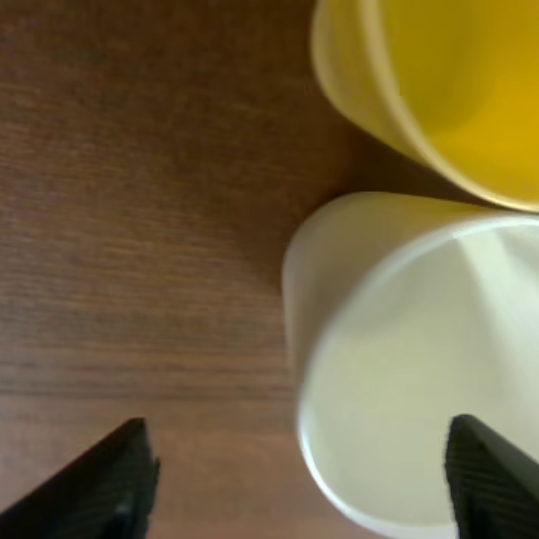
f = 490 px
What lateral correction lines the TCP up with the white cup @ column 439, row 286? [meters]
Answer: right 0.047 meters
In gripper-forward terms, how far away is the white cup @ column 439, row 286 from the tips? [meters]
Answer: about 0.079 meters
